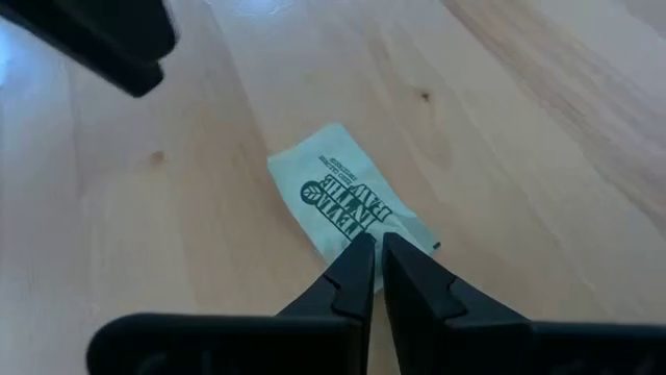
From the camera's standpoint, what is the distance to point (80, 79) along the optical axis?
0.640 ft

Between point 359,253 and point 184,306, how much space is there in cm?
7.9

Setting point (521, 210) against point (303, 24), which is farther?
point (303, 24)

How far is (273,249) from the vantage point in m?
0.126

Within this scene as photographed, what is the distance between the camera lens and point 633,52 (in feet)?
0.392

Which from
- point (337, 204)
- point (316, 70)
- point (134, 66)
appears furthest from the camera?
point (316, 70)

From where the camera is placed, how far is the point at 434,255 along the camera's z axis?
0.111m

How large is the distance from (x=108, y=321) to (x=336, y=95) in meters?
0.131

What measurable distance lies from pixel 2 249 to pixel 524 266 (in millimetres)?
226

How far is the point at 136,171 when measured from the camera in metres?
0.157

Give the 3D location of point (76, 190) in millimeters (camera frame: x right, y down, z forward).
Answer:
(-127, -1, 163)

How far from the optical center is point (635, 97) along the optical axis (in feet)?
0.373

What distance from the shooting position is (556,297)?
0.322ft

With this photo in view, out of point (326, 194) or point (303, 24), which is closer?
point (326, 194)

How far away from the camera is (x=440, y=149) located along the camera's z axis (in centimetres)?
12.4

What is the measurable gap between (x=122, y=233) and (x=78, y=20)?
89mm

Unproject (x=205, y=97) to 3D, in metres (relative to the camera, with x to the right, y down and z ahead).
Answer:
(-0.064, -0.046, 0.164)

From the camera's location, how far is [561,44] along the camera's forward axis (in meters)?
0.128

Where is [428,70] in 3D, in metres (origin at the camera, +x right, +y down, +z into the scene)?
(0.038, -0.050, 0.138)

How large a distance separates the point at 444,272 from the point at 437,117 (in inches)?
2.85

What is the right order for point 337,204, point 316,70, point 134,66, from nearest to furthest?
point 134,66 → point 337,204 → point 316,70

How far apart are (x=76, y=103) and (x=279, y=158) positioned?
0.138 meters

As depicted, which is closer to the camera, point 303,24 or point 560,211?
point 560,211
